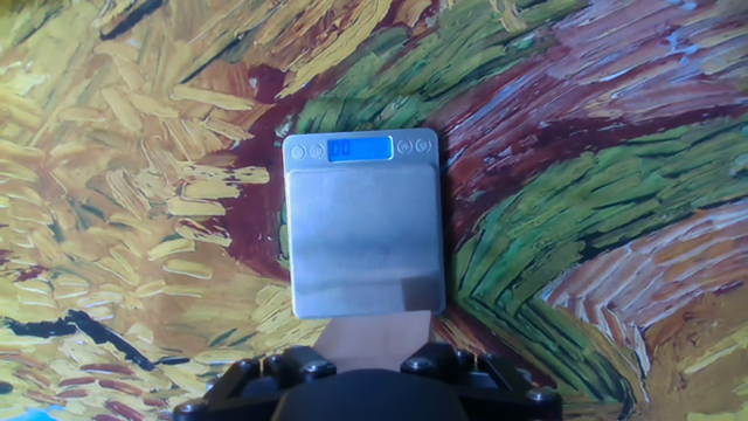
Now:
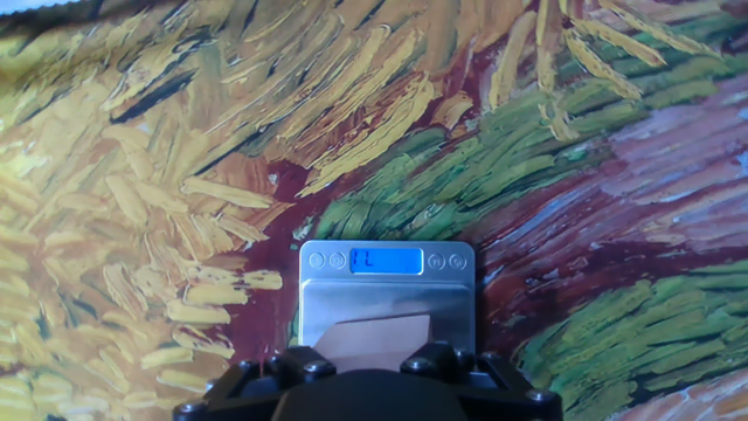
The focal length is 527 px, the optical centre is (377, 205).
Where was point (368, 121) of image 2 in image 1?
[337, 23]
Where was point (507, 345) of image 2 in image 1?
[470, 217]
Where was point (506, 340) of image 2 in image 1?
[469, 213]
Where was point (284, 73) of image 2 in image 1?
out of view
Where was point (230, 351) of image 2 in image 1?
[228, 240]
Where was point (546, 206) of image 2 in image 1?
[499, 92]
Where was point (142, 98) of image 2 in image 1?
[128, 14]
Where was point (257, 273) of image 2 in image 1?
[246, 169]
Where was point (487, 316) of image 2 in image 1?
[452, 194]
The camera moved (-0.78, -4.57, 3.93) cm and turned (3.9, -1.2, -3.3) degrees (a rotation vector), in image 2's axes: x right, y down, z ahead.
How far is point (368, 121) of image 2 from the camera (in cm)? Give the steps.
Same point in image 1: (337, 23)
Lens distortion: small
Corrected for the turn = (337, 23) rotated by (-3.9, 1.2, 3.3) degrees = (358, 61)
Disparity in y = 61 − 121 = -60 px
Pixels from centre = 61 − 205 = -144 px
Depth = (focal length × move down − pixels from centre × move ahead) ÷ disparity = (527 × (-4.57) − (-144) × 3.93) ÷ (-60) = (-2408.39 − (-565.92)) ÷ (-60) = -1842.47 ÷ (-60) = 30.7 cm
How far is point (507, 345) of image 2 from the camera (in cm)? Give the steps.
Same point in image 1: (470, 217)
Lens distortion: small
Corrected for the turn = (470, 217) rotated by (-3.9, 1.2, 3.3) degrees = (480, 259)
Disparity in y = 259 − 345 = -86 px
Pixels from centre = 259 − 205 = 54 px
Depth = (focal length × move down − pixels from centre × move ahead) ÷ disparity = (527 × (-4.57) − 54 × 3.93) ÷ (-86) = (-2408.39 − 212.22) ÷ (-86) = -2620.61 ÷ (-86) = 30.5 cm
